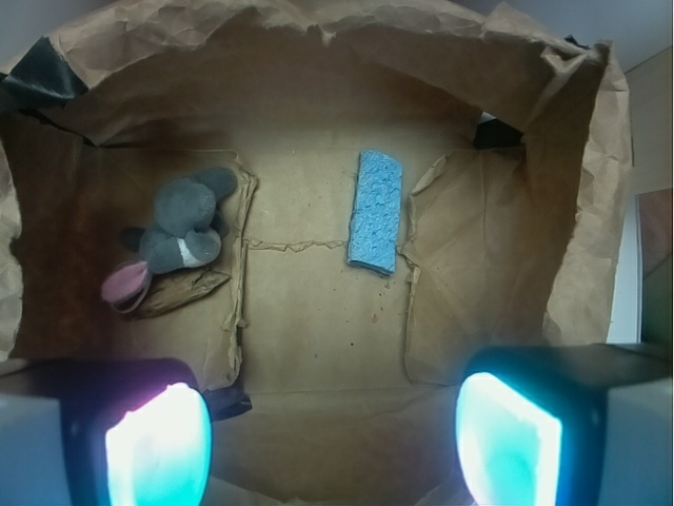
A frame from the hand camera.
- Depth estimate for the blue sponge, please. If something is missing from the image, reply "skip".
- approximately 18.9cm
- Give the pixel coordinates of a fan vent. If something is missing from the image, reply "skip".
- skip
- Give me the depth of the surface at [226, 446].
- approximately 20.3cm
- Range to the crumpled brown paper wall near [316, 33]? If something is missing from the image, reply "skip".
- approximately 13.0cm
